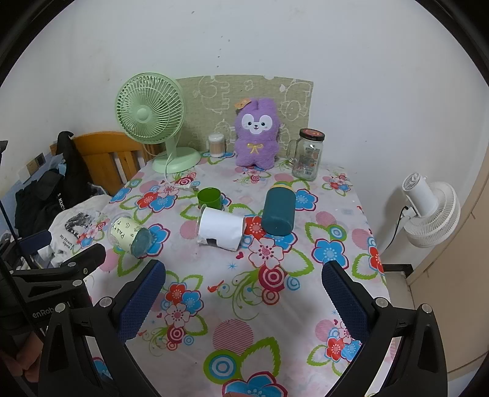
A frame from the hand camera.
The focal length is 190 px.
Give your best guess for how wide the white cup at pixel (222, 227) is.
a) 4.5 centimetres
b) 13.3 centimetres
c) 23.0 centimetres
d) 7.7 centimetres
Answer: d
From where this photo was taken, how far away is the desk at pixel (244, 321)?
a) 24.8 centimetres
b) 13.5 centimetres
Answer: a
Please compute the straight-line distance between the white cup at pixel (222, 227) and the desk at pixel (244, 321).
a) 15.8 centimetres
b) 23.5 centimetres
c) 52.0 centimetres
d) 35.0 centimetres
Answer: a
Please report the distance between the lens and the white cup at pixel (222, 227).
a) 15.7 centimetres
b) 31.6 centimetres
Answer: b
